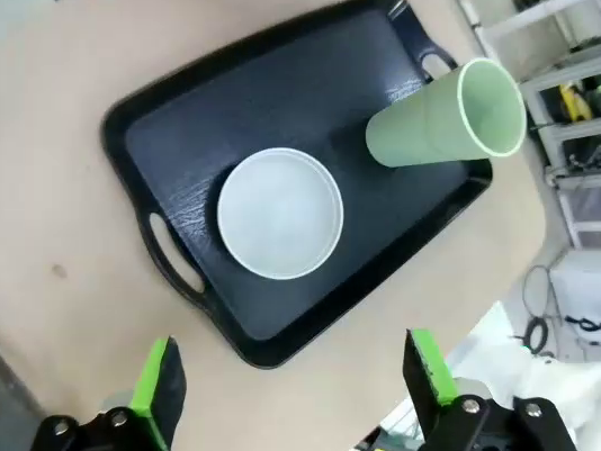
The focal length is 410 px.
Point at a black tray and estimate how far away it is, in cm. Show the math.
Position in the image: (302, 84)
Endpoints: (215, 52), (392, 271)
Span in pixels = sqrt((392 - 215)^2 + (271 - 52)^2) = 282 px
Physical span: about 29.1 cm
Distance = focal length * physical span / span in pixels = 410 * 29.1 / 282 = 42.3 cm
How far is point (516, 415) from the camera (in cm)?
9.3
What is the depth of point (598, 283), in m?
1.76
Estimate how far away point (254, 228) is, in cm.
35.6
